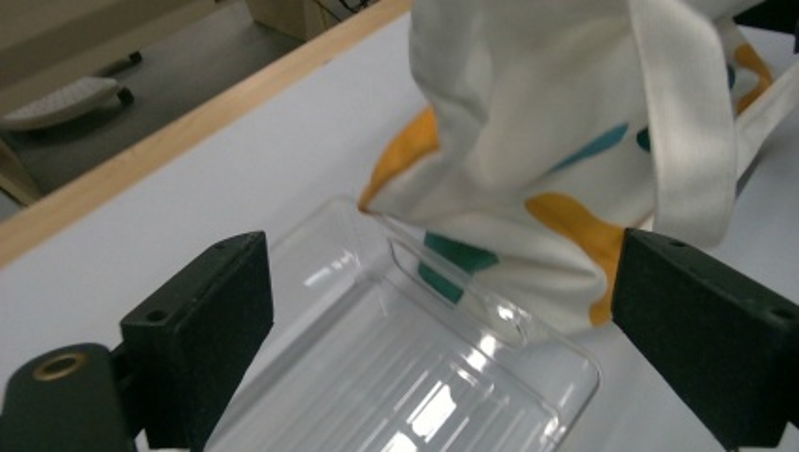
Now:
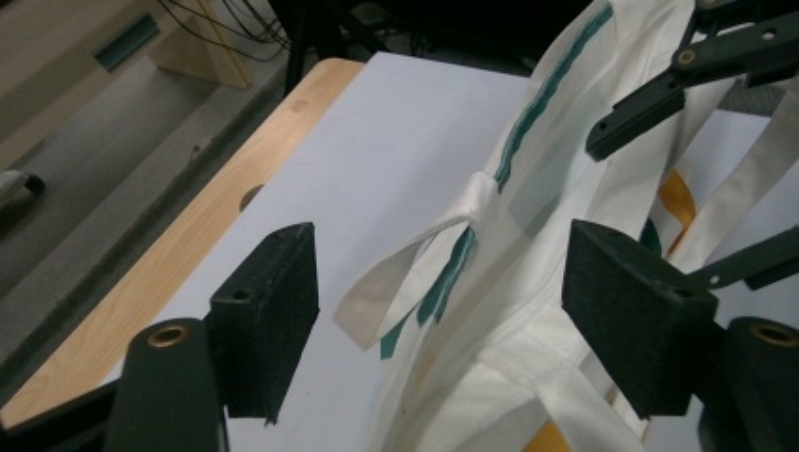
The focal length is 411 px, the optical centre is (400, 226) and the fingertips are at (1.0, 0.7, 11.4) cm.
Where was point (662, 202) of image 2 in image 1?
[735, 62]
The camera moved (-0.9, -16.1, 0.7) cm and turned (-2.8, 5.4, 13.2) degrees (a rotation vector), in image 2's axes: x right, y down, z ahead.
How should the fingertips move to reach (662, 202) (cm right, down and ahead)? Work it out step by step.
In image 1: (735, 62)
Lens distortion: small
Without the rotation = (735, 62) rotated by (2.8, -5.4, -13.2) degrees = (637, -16)
Disparity in y = -16 - 202 = -218 px
Pixels from centre = -16 - 226 = -242 px
Depth = (focal length * move down - pixels from centre * move ahead) / disparity = (411 * (-16.1) - (-242) * 0.7) / (-218) = (-6617.1 - (-169.4)) / (-218) = -6447.7 / (-218) = 29.6 cm
Right of the camera ~ 19.1 cm
Down from the camera ~ -1.7 cm
Offset = (right, down, depth) - fingertips = (19.1, -1.7, 29.6) - (1.0, 0.7, 11.4) = (18.1, -2.4, 18.2) cm
Between the fingers? no
